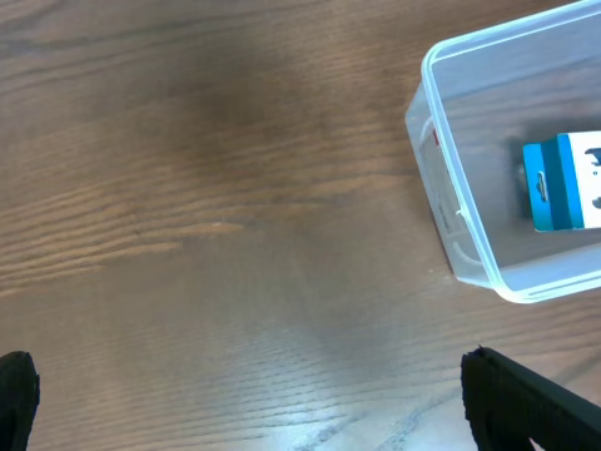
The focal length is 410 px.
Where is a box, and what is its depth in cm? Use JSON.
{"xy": [599, 186], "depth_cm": 31.3}
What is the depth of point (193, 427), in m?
0.357
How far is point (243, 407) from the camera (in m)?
0.356
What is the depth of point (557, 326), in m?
0.346
